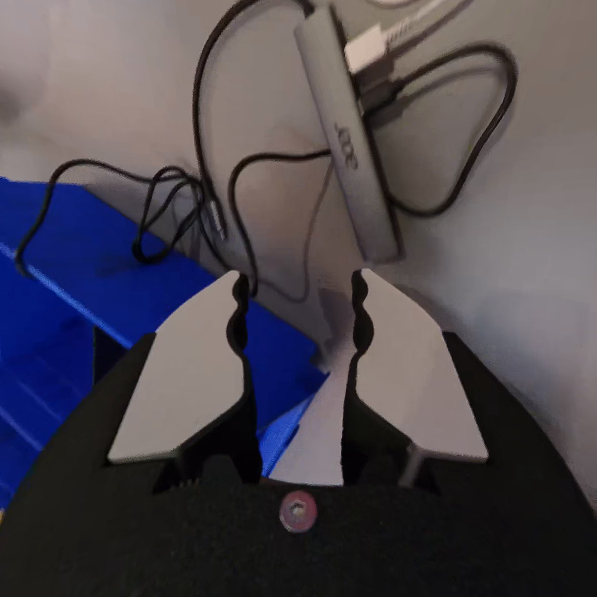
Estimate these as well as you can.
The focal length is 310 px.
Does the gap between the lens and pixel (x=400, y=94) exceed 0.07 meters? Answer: Yes.
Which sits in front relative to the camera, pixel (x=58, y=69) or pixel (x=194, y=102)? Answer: Pixel (x=194, y=102), I think.
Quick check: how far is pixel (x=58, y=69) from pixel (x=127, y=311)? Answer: About 0.22 meters apart.
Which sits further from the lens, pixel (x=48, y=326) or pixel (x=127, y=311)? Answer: Probably pixel (x=48, y=326).
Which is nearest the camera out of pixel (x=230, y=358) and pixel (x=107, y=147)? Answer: Pixel (x=230, y=358) is nearer the lens.
